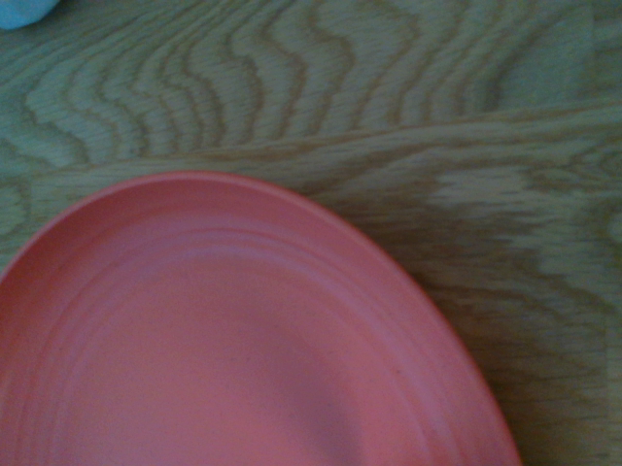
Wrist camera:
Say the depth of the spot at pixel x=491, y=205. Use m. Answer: The depth is 0.157 meters.
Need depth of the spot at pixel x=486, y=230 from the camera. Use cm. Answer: The camera is 15.7 centimeters from the spot at pixel x=486, y=230.
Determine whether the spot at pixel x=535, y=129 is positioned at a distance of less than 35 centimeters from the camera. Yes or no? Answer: yes
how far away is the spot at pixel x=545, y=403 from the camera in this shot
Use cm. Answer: Roughly 14.7 centimeters.
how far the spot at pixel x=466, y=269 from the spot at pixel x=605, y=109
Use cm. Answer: Around 5.3 centimeters, point to point.
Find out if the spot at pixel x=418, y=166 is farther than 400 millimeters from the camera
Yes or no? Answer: no
